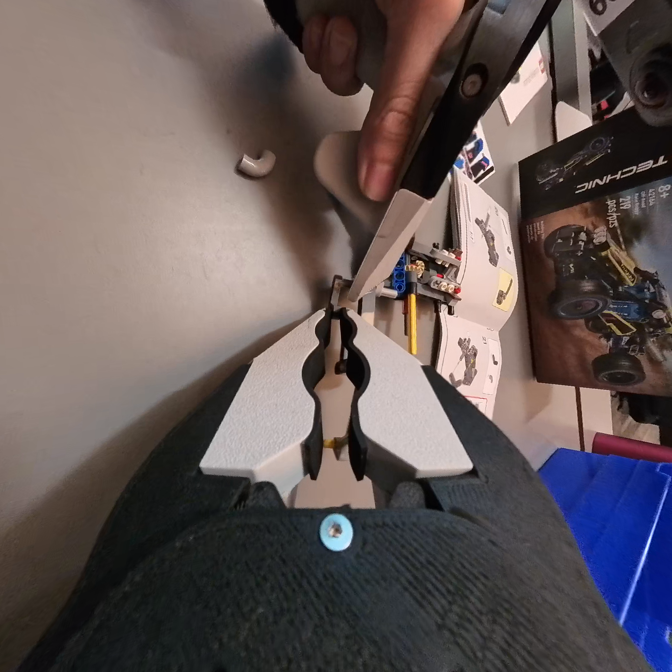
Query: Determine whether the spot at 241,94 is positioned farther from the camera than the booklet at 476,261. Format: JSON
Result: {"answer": false}
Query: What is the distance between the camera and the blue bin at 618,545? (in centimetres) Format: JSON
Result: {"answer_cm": 22.8}
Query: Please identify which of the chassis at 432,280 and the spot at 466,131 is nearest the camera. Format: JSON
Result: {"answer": "spot at 466,131"}
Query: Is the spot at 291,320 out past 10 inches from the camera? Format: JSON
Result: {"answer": false}
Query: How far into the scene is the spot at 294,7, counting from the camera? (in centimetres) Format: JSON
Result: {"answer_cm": 12.6}
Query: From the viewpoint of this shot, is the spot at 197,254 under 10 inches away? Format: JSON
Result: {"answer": true}
